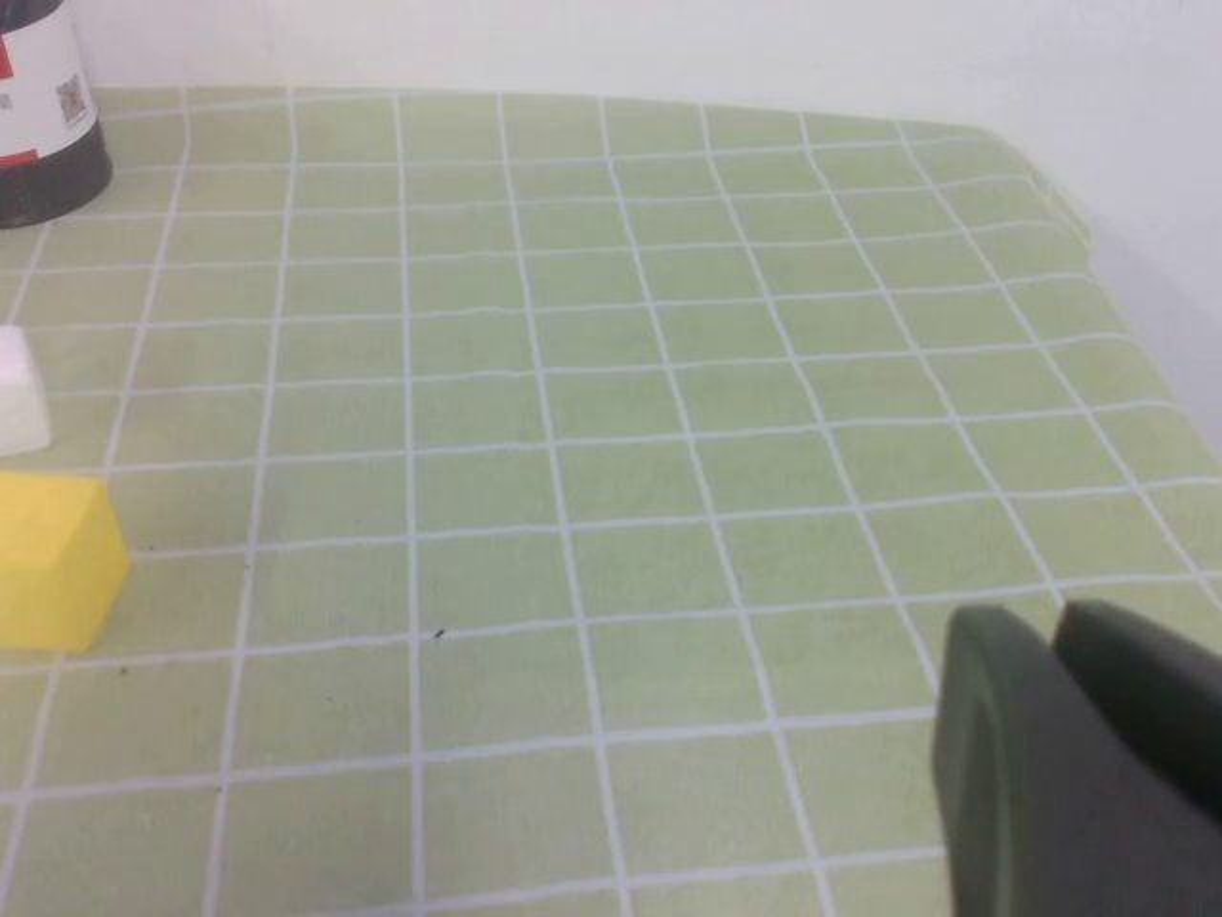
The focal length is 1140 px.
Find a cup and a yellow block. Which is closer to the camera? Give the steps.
Cup: pixel (39, 115), depth ~ 46.3 cm
Yellow block: pixel (58, 560), depth ~ 30.3 cm
Depths: 30.3 < 46.3
Closer: yellow block
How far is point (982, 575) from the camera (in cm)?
36.7
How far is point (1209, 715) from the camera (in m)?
0.091
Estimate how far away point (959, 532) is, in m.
0.381
